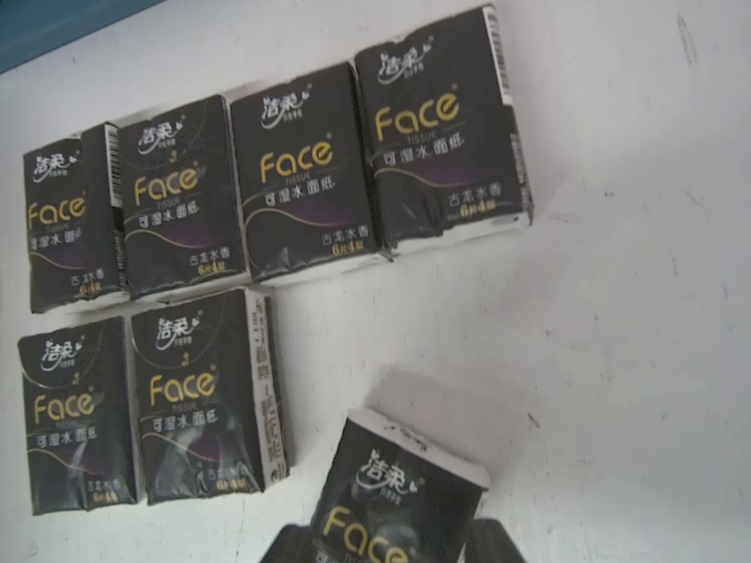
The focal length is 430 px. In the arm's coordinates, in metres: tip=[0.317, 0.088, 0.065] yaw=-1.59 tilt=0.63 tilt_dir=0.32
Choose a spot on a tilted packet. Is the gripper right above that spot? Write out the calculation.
Tilted packet: pixel (407, 475)
Spot straight below the gripper: (384, 492)
Gap right in the image ≈ 0.007 m
Gap up in the image ≈ 0.005 m
Image right, in the arm's axes = (cos(yaw), sin(yaw)) = (cos(-1.59), sin(-1.59)) = (-0.019, -1.000)
Image up, in the arm's axes = (-sin(yaw), cos(yaw)) = (1.000, -0.019)
Move = gap right × image right + gap up × image up = 0.007 × (-0.019, -1.000) + 0.005 × (1.000, -0.019) = (0.005, -0.007) m
Goal = tip + move = (0.317, 0.088) + (0.005, -0.007) = (0.322, 0.081) m
Length of the move = √(0.005² + (-0.007)²) = 0.009 m
Lined up (within 0.02 m)? 0.009 < 0.02, so yes
